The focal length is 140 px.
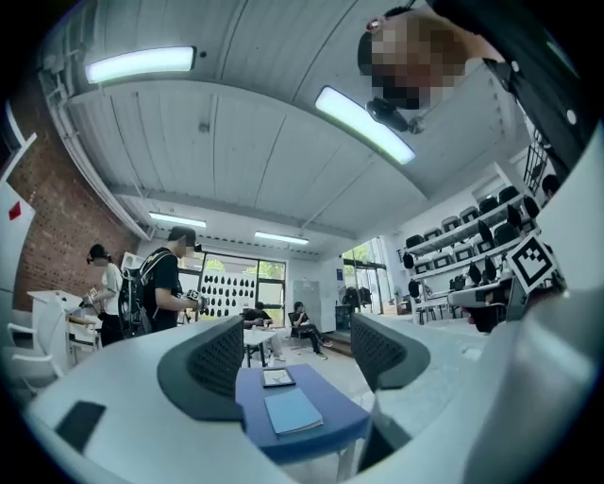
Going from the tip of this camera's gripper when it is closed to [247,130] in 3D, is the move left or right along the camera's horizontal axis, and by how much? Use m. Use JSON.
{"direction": "left", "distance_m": 0.626}

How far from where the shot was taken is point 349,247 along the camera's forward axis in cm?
399.5

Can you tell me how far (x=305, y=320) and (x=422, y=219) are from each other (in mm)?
7193

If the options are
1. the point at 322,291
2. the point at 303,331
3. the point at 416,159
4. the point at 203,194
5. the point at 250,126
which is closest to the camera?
the point at 250,126

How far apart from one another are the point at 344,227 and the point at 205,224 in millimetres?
3095

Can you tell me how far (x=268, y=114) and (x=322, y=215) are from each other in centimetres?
206.5

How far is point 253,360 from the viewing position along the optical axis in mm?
2294

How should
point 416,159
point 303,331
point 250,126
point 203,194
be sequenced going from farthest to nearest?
point 303,331 > point 203,194 > point 416,159 > point 250,126

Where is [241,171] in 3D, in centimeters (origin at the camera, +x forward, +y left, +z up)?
(186.2, 88.0, 104.4)

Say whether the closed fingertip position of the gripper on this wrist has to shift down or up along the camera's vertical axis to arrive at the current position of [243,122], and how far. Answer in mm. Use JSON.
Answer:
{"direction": "up", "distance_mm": 1388}

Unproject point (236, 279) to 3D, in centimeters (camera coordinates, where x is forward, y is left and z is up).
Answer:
(404.5, 197.7, -109.7)

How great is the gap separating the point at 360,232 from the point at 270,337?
3.185 m

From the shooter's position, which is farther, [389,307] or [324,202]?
[389,307]

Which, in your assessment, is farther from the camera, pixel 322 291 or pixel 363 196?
pixel 322 291

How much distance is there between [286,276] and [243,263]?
1438mm

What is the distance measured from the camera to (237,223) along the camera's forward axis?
3.146m

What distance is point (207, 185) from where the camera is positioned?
2.025 meters

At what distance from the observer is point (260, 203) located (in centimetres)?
254.9

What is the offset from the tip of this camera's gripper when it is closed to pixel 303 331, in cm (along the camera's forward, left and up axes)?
(279.4, -3.3, -192.3)

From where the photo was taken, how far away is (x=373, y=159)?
1.485 meters

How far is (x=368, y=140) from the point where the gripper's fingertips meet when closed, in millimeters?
1882

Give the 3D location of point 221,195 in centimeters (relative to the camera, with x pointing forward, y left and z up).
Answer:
(225.5, 141.4, 84.7)

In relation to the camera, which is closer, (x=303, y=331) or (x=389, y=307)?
(x=303, y=331)

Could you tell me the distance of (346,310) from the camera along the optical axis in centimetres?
471.4

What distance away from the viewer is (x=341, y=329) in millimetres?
4130

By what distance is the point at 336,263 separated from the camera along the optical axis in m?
5.574

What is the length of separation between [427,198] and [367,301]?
166.80 inches
